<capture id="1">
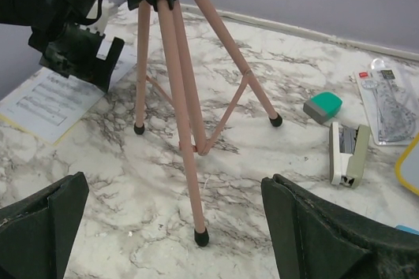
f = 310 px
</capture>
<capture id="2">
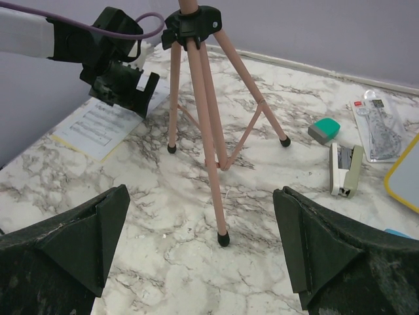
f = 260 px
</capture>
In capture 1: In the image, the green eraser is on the right.
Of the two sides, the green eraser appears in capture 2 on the right.
